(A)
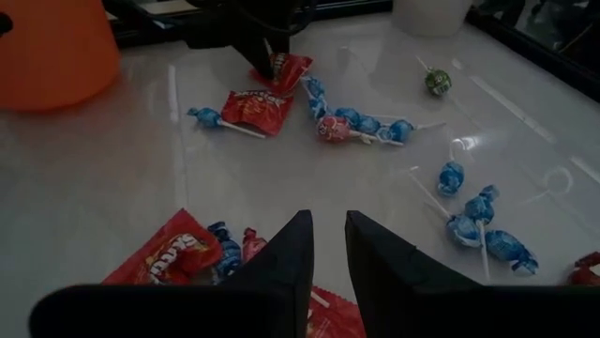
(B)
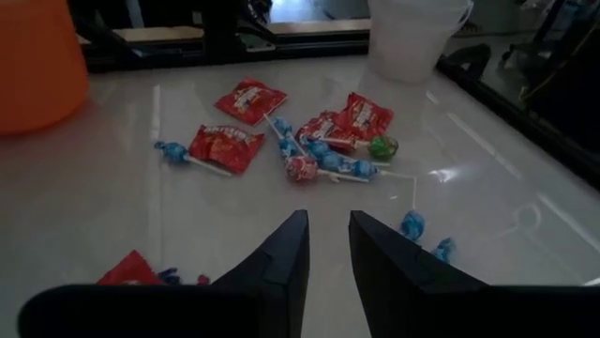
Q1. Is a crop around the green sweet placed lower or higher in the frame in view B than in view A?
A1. lower

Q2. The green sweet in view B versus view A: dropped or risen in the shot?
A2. dropped

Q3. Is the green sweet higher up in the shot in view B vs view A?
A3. no

